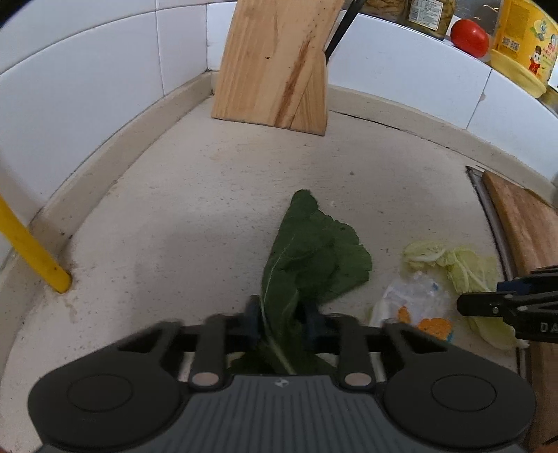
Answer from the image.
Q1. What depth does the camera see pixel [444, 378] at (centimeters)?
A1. 5.4 cm

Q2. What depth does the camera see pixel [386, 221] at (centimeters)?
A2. 22.7 cm

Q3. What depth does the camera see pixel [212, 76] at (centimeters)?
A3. 34.9 cm

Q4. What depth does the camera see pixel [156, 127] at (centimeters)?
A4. 27.4 cm

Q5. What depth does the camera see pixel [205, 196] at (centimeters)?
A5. 22.5 cm

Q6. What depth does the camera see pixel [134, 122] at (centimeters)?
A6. 23.7 cm

